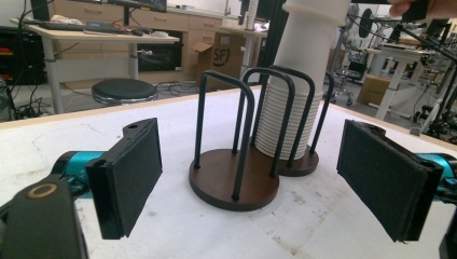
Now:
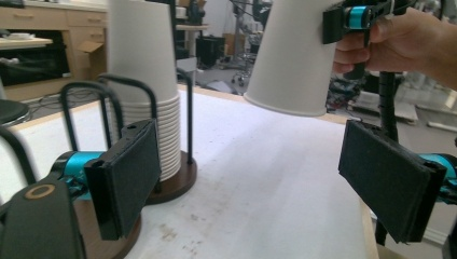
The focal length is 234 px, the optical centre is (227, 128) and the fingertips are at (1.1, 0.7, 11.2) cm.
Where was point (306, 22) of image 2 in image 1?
out of view
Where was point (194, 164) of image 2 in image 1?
[315, 155]
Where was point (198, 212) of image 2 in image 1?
[322, 191]
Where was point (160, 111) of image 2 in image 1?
[312, 101]
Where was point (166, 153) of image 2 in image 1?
[301, 138]
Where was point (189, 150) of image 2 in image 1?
[314, 141]
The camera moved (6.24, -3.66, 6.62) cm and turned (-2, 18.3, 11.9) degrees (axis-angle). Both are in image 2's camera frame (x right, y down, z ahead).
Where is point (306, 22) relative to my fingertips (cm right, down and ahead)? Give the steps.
In image 1: out of view, so can't triangulate
Depth by eye ≈ 17.0 cm
Right of the camera = (x − centre x) × depth / focal length = (306 − 227) × 17.0 / 234 = 5.7 cm
Down from the camera = (y − centre y) × depth / focal length = (22 − 128) × 17.0 / 234 = -7.7 cm
Offset = (right, down, depth) − fingertips = (5.7, -7.7, 17.0) − (1.1, 0.7, 11.2) = (4.6, -8.4, 5.8) cm
Between the fingers? no
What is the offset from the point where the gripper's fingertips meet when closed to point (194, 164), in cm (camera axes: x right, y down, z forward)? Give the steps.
In image 1: (315, 155)
Lens distortion: small
With the camera's turn undone = (315, 155) rotated by (2, -18.3, -11.9) degrees = (239, 135)
Shift in x = 239 − 194 = 45 px
Pixels from centre = 239 − 227 = 12 px
Depth = (focal length × move right − pixels from centre × move ahead) / shift = (234 × 6.24 − 12 × 6.62) / 45 = (1460.16 − 79.44) / 45 = 1380.72 / 45 = 30.7 cm
Right of the camera = (x − centre x) × depth / focal length = (194 − 227) × 30.7 / 234 = -4.3 cm
Down from the camera = (y − centre y) × depth / focal length = (164 − 128) × 30.7 / 234 = 4.7 cm
Offset = (right, down, depth) − fingertips = (-4.3, 4.7, 30.7) − (1.1, 0.7, 11.2) = (-5.4, 4.0, 19.5) cm
Between the fingers? no
